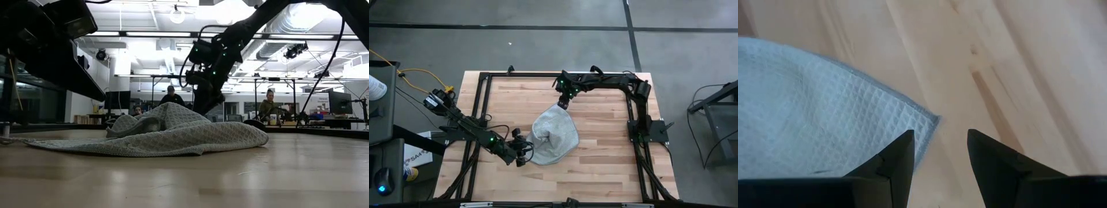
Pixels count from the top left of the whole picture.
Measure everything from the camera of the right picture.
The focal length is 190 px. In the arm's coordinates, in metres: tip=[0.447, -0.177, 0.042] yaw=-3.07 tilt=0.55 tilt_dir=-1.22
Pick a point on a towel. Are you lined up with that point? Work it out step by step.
Towel: at (824, 127)
Spot straight below the gripper: (947, 137)
Gap right in the image ≈ -0.107 m
Gap up in the image ≈ 0.009 m
Image right, in the arm's axes = (cos(yaw), sin(yaw)) = (cos(-3.07), sin(-3.07)) = (-0.997, -0.072)
Image up, in the arm's axes = (-sin(yaw), cos(yaw)) = (0.072, -0.997)
Move = gap right × image right + gap up × image up = -0.107 × (-0.997, -0.072) + 0.009 × (0.072, -0.997) = (0.107, -0.001) m
Goal = tip + move = (0.447, -0.177) + (0.107, -0.001) = (0.554, -0.178) m
Distance to move = √(0.107² + (-0.001)²) = 0.107 m
Lined up (within 0.02 m)? 0.107 ≥ 0.02, so no
